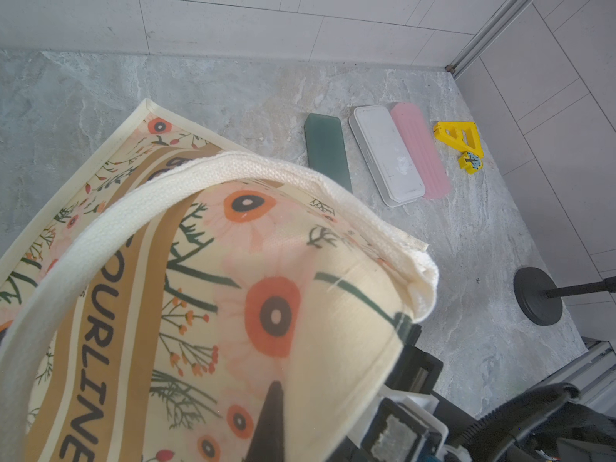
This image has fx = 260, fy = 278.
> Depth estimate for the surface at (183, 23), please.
About 43.2 cm
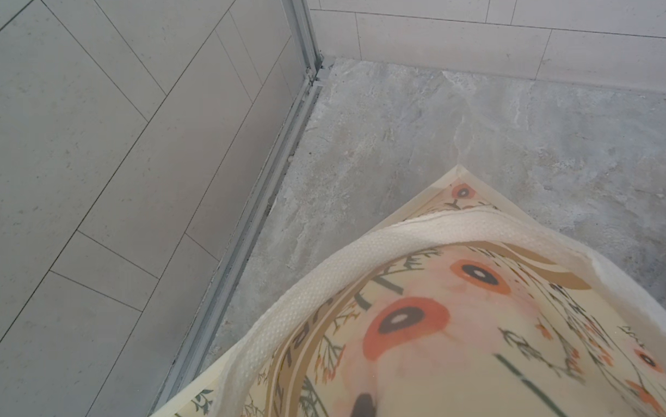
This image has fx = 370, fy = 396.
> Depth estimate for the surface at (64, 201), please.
About 34.4 cm
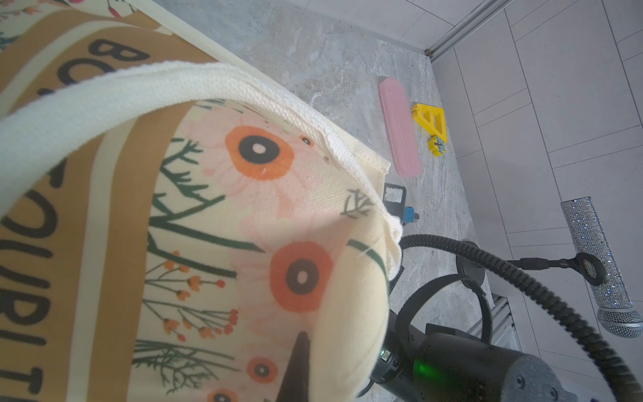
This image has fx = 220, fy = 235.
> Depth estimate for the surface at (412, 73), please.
About 60.8 cm
